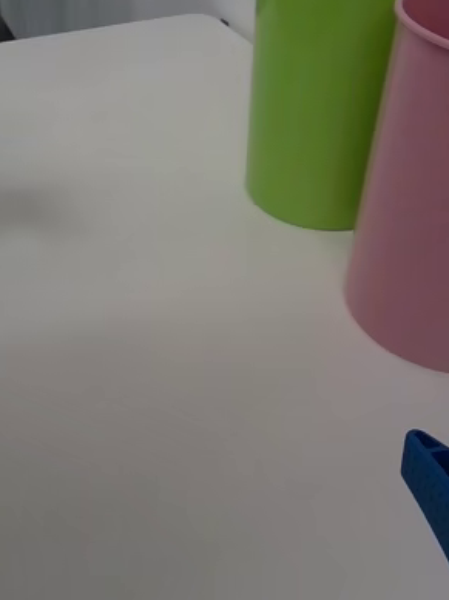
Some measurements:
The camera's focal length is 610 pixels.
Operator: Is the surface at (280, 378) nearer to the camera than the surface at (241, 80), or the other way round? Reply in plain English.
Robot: The surface at (280, 378) is nearer the lens.
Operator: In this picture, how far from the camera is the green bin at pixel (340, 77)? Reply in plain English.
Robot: Roughly 18 inches.
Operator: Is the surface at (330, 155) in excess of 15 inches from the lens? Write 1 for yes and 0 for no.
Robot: 1
